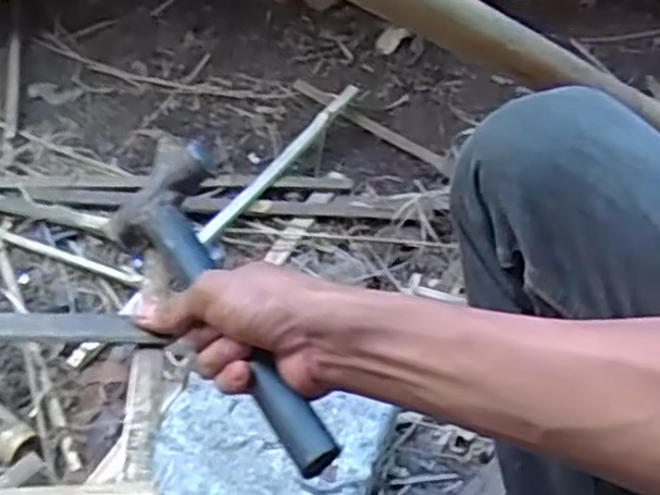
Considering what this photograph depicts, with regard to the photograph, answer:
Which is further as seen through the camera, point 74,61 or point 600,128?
point 74,61

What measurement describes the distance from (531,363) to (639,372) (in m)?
0.048

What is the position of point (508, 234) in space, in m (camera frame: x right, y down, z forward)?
(0.094, -0.007, 0.402)

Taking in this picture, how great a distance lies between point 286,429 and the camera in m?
0.405

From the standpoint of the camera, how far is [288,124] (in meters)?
1.082

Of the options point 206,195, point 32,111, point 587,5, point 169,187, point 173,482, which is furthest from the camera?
point 587,5

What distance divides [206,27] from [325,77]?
195 mm

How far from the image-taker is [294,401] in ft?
1.343

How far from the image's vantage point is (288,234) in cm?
92.4

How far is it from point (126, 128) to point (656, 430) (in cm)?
87.3

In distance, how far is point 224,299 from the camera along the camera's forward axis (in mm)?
408

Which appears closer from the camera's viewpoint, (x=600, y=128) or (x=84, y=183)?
(x=600, y=128)

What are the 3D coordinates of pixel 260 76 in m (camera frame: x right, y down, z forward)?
(-0.101, -0.247, 1.111)

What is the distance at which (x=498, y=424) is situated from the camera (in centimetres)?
36.4

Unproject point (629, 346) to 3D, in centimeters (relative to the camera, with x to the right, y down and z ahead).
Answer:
(13.4, 4.4, 34.0)

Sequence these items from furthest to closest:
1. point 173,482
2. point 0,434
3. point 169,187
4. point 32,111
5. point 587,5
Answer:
1. point 587,5
2. point 32,111
3. point 0,434
4. point 173,482
5. point 169,187

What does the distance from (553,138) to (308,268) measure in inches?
20.88

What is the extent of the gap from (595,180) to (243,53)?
83.4cm

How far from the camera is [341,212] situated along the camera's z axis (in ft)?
3.053

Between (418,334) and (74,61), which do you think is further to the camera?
(74,61)

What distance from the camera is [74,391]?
0.795m

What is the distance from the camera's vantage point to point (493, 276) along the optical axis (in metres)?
0.434

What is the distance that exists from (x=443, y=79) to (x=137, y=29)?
1.516ft
